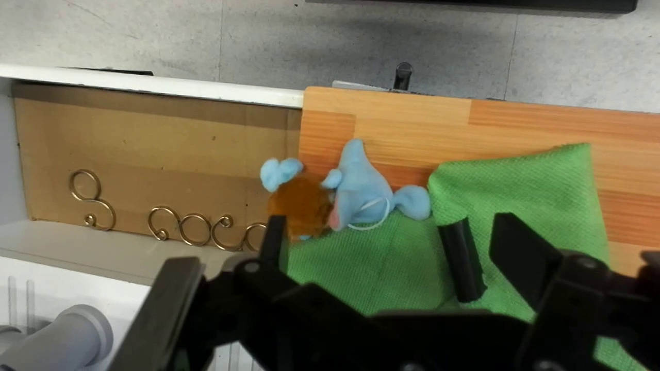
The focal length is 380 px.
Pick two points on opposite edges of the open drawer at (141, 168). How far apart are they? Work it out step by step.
Actual span ≈ 16.4 cm
Endpoints: (131, 280), (151, 76)
Apparent span = √((151 - 131)² + (280 - 76)²) = 205 px
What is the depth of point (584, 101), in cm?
77.6
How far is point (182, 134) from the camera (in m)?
0.388
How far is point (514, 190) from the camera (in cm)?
22.6
